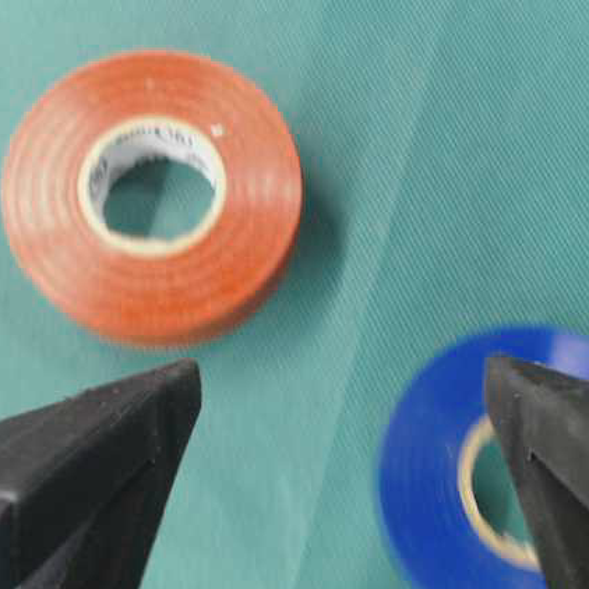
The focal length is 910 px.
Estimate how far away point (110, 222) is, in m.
0.239
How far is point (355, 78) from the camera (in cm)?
25.4
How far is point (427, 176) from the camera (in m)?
0.248
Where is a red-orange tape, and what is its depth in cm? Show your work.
Position in the image: (131, 108)
Edges: (2, 198), (300, 198)
Size in pixels = 300 - 2 = 298 px
Actual size: about 7.2 cm
Depth = focal length * actual size / size in pixels = 910 * 7.2 / 298 = 22.0 cm
